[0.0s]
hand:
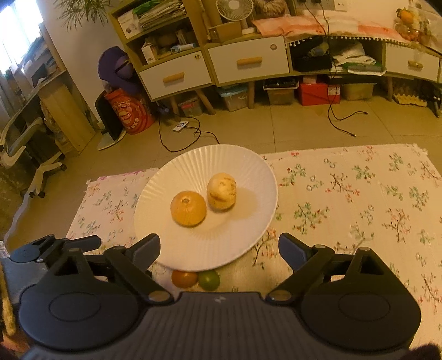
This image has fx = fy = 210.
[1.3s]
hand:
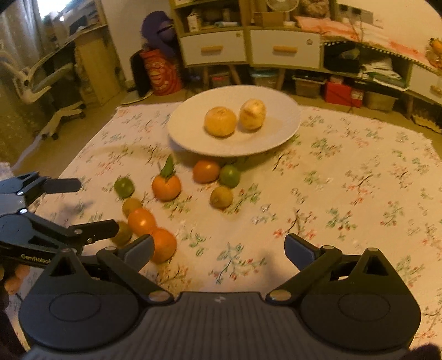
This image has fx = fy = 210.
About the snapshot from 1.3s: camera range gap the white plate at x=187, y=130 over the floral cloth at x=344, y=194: 3.7 in
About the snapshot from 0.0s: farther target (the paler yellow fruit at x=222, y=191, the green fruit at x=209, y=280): the paler yellow fruit
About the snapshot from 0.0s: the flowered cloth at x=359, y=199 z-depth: 9.6 in
